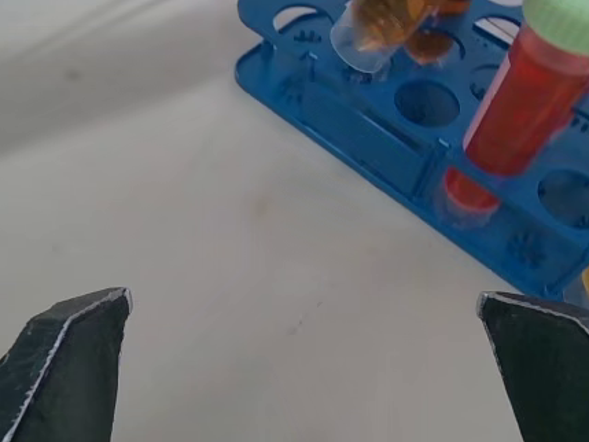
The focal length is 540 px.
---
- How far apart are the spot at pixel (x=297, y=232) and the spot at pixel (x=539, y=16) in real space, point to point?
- Approximately 13.6 centimetres.
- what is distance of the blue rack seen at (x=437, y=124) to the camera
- Close to 25.8 centimetres.
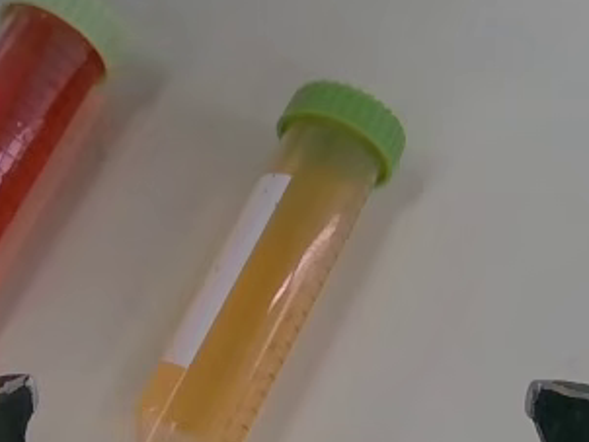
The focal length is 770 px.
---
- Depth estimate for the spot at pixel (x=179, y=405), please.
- It's about 18.7 centimetres away.
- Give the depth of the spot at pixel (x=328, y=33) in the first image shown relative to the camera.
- Roughly 26.6 centimetres.
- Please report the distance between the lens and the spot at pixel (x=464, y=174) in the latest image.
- I'd estimate 25.9 centimetres.
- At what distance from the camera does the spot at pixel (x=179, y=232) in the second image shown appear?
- Somewhere near 22.8 centimetres.
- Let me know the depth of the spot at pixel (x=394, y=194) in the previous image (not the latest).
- About 26.6 centimetres from the camera.
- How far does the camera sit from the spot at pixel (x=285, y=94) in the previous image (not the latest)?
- 29.0 centimetres from the camera.
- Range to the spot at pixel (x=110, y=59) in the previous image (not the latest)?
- Approximately 30.8 centimetres.
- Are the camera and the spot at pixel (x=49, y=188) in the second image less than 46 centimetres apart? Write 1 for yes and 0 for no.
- 1
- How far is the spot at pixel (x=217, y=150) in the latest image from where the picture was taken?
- Its depth is about 24.1 centimetres.
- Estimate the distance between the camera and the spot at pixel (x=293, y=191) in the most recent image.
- It's about 21.1 centimetres away.
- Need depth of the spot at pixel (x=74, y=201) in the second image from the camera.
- About 22.4 centimetres from the camera.
